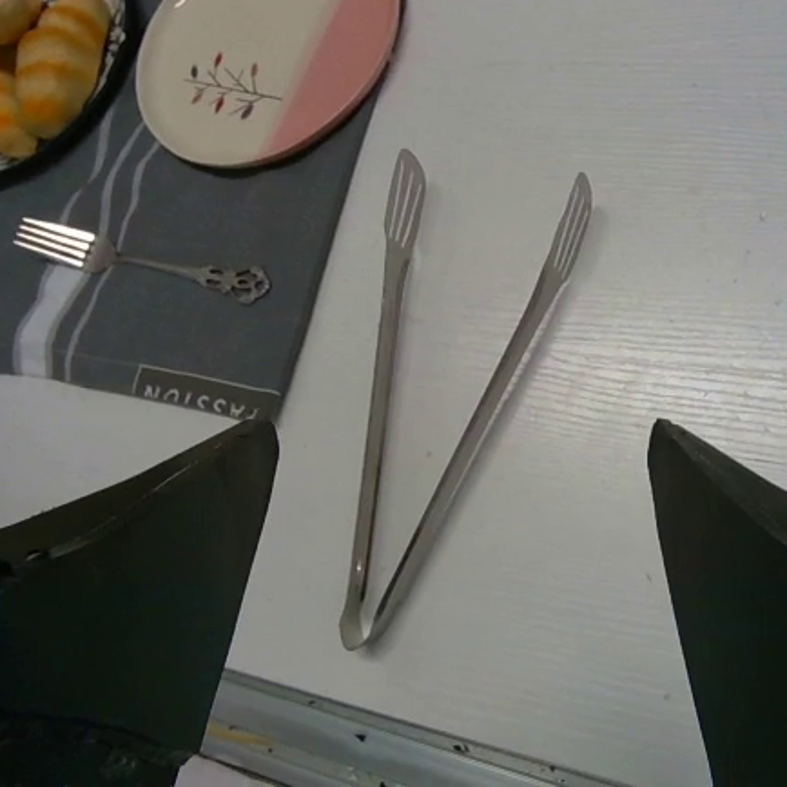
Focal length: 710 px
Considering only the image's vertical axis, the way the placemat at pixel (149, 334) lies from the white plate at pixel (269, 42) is down.
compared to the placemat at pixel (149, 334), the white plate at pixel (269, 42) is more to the right in this shot.
